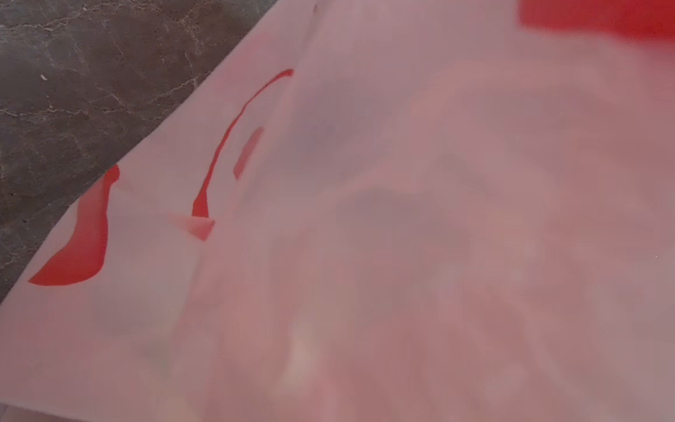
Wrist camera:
is the spot at (81, 23) behind the spot at (189, 28) depth-wise No.
From the camera, how far is the spot at (14, 88)? Round it. Approximately 21cm.
What's the straight distance from the spot at (14, 88) over to the spot at (189, 28)? Round it. Approximately 12cm.
Looking at this photo, what's the depth of the spot at (7, 203)? Round it. Approximately 19cm.
The spot at (28, 253) is how far from the camera? Round it. Approximately 19cm.
